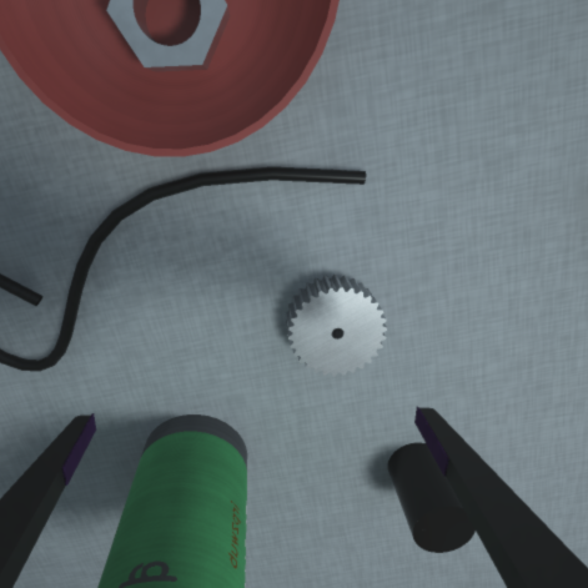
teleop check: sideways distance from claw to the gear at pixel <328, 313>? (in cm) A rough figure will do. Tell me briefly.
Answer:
Probably 4 cm right.
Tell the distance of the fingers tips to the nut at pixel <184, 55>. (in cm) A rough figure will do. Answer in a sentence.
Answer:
Distance is 14 cm.
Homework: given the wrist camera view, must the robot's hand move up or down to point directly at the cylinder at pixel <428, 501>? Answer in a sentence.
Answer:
Go down to aim at the cylinder at pixel <428, 501>.
